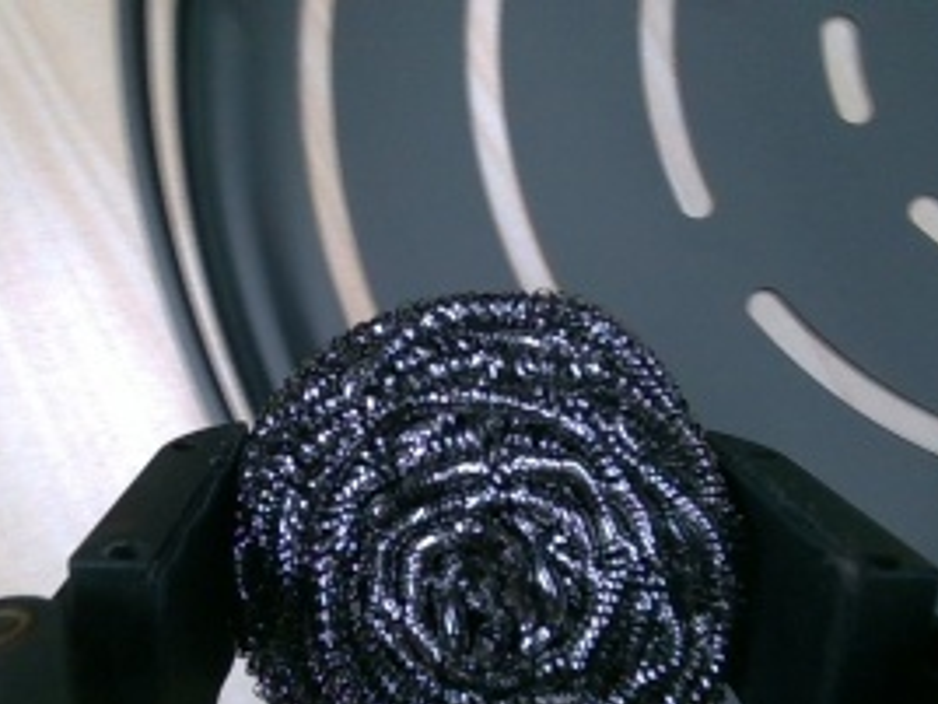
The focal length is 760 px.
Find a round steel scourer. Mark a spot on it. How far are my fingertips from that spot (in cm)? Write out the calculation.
Where the fingertips would meet: at (447, 464), depth ≈ 11.2 cm
Round steel scourer: at (484, 537), depth ≈ 6.8 cm
Ahead = object depth − fingertip depth = 6.8 − 11.2 = -4.4 cm
Right of the fingertips ≈ 0.0 cm
Down from the fingertips ≈ 0.4 cm
Straight-line distance = √(ahead² + right² + down²) = √((-4.4)² + 0.0² + 0.4²) = 4.4 cm
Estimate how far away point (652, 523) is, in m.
0.07
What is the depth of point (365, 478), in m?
0.07
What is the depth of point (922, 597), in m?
0.06
